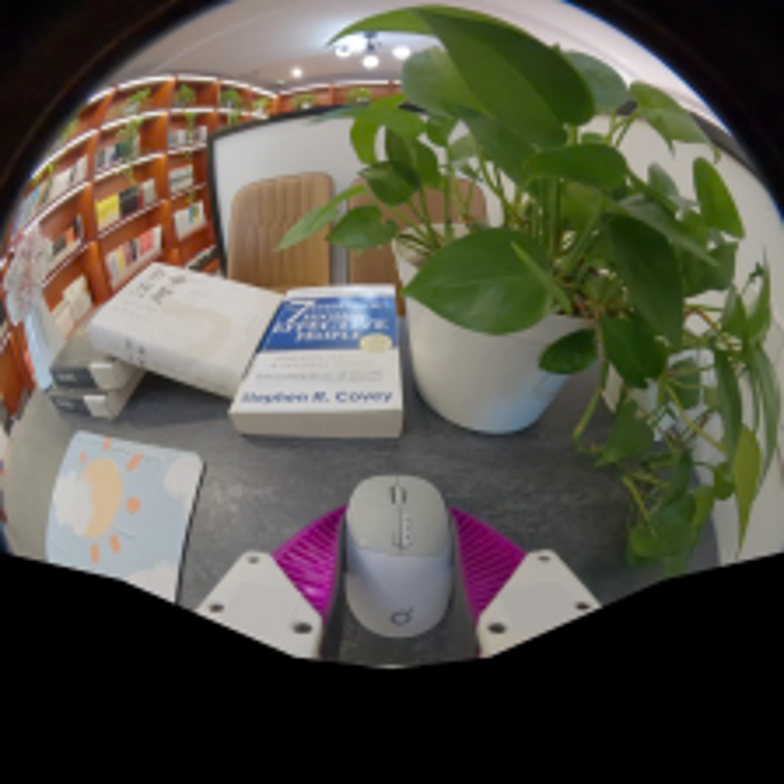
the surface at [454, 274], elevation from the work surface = 16.1 cm.
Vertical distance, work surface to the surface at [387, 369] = 3.2 cm.
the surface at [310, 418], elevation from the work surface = 2.3 cm.
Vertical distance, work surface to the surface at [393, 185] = 17.9 cm.
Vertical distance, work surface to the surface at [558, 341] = 11.2 cm.
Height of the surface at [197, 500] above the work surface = 0.0 cm.
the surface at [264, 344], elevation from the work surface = 3.0 cm.
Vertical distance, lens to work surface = 19.8 cm.
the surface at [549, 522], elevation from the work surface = 0.0 cm.
